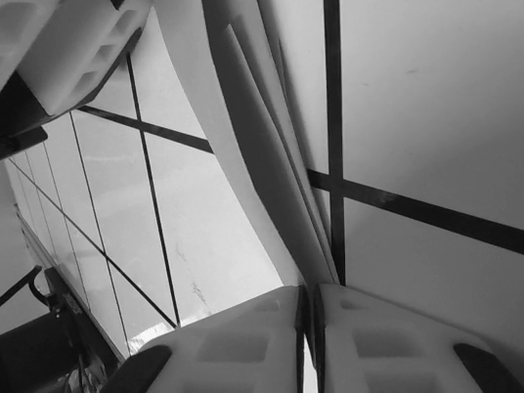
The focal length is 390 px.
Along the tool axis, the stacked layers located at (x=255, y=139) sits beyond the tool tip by 1.6 cm.
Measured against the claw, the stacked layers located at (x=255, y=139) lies left.
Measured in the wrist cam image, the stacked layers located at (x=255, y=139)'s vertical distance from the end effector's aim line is 3.7 cm up.
